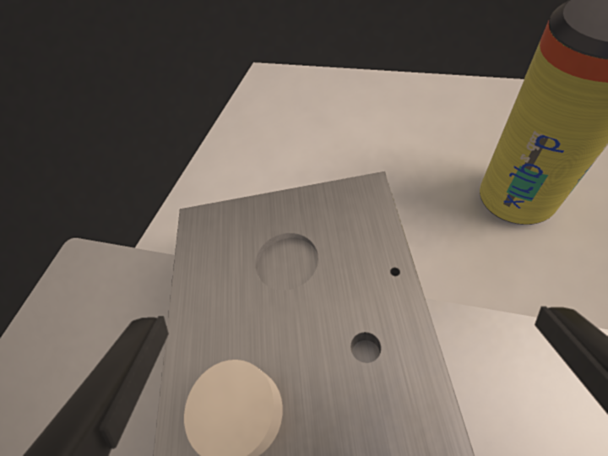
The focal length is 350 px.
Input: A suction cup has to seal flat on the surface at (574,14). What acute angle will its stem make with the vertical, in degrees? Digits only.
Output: 0
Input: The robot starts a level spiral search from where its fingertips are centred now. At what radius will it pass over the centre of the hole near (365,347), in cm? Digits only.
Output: 1.3
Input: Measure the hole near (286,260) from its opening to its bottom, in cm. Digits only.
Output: 0.6
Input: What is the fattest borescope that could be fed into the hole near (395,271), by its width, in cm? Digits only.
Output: 0.5
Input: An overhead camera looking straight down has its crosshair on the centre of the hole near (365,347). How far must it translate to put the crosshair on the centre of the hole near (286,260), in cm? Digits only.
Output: 6.0
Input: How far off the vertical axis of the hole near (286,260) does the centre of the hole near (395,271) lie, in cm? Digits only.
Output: 5.7
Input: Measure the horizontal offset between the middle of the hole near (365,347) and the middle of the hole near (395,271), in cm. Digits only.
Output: 4.0
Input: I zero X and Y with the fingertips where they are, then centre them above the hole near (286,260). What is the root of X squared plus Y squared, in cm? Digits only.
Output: 6.7
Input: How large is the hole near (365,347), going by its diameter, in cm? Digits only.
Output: 1.4
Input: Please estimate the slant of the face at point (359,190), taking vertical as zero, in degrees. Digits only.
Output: 90
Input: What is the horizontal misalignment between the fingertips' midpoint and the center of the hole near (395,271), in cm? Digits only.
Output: 5.3
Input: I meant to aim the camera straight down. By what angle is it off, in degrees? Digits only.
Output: 34
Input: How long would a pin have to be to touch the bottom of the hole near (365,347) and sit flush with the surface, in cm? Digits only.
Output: 1.4
